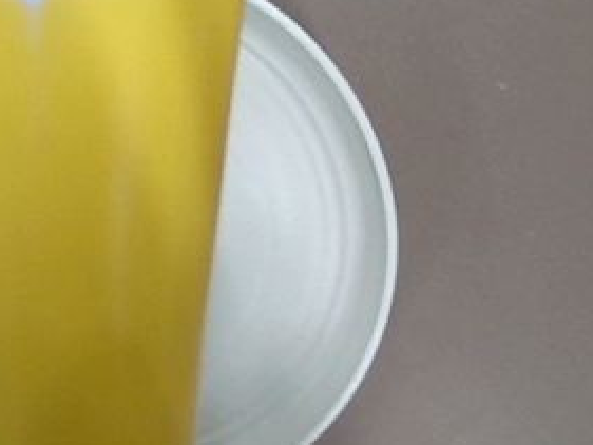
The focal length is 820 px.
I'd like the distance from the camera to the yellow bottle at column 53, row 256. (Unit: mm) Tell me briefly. I'd say 69 mm.
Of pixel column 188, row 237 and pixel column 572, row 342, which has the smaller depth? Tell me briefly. Looks like pixel column 188, row 237.
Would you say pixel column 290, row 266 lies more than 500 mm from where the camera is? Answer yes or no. no
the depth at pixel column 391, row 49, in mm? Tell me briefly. Estimated at 286 mm.
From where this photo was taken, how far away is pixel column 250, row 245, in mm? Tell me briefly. It's 291 mm away.
